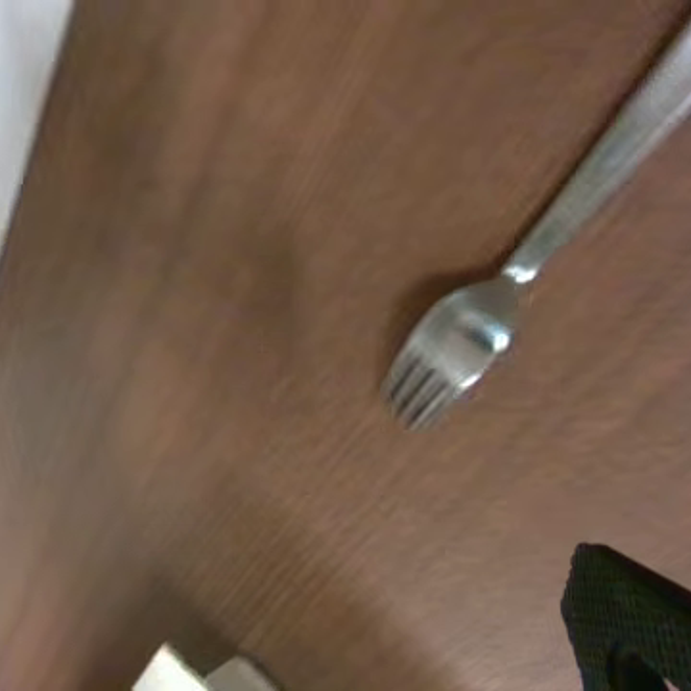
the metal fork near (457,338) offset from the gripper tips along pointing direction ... 0.13 m
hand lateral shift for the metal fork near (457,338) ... Right by 0.07 m
